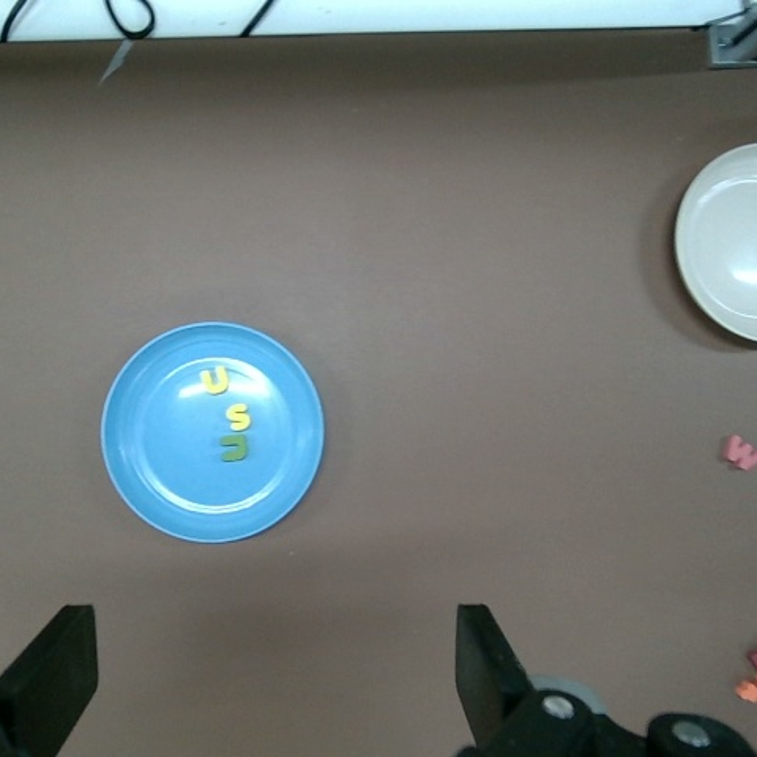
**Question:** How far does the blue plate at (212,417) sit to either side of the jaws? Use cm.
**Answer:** Probably 8.8 cm left.

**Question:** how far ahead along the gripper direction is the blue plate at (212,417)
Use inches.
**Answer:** Around 15.9 in forward.

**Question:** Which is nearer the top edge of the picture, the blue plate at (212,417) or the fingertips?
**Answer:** The blue plate at (212,417) is closer to the top edge than the fingertips.

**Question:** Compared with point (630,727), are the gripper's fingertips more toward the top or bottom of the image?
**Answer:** The gripper's fingertips are nearer the top of the image than point (630,727).

